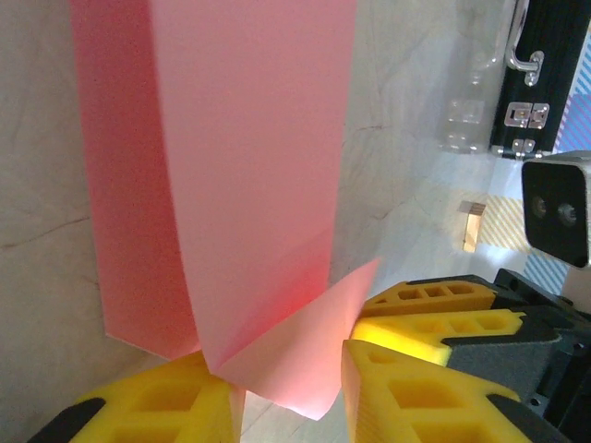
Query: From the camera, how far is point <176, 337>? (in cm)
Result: 9.2 cm
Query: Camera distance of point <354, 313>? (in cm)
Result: 14.4 cm
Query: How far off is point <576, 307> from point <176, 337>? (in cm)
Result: 16.7 cm
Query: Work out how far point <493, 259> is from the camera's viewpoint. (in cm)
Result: 62.8 cm
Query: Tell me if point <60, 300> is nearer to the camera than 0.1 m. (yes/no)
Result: Yes
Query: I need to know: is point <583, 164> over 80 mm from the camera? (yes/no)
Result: Yes
